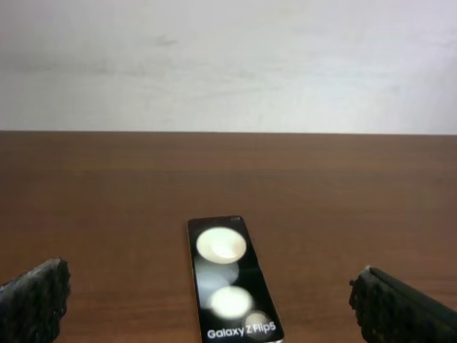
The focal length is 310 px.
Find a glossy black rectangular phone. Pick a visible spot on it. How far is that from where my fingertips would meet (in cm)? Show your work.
Where the fingertips would meet: pixel (214, 281), depth: about 9.5 cm
Glossy black rectangular phone: pixel (237, 311), depth: about 27.7 cm
Forward = object depth - fingertip depth = 27.7 - 9.5 = 18.2 cm
Right of the fingertips: about 1.9 cm
Down from the fingertips: about 9.1 cm
Total distance = sqrt(forward^2 + right^2 + down^2) = sqrt(18.2^2 + 1.9^2 + 9.1^2) = 20.4 cm
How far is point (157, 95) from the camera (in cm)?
58.7
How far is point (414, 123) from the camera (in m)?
0.647
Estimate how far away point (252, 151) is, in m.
0.563
